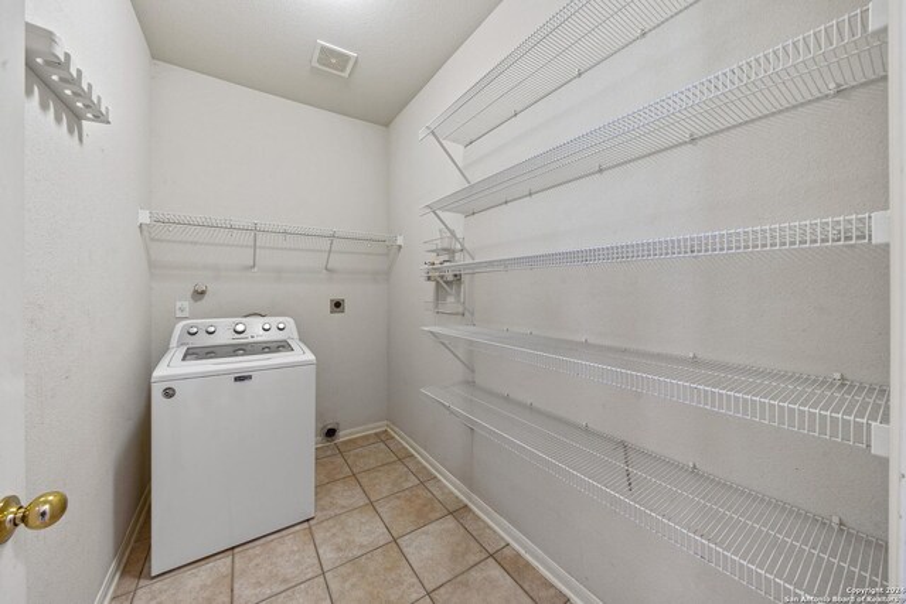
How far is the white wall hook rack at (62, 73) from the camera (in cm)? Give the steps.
Edge pixels: (26, 21), (97, 123)
Real size ≈ 34.1 cm
Size in pixels = sqrt((97 - 26)^2 + (123 - 21)^2) = 124 px
Focal length ≈ 340 px
Distance from the camera = focal length * real size / size in pixels = 340 * 34.1 / 124 = 93.5 cm
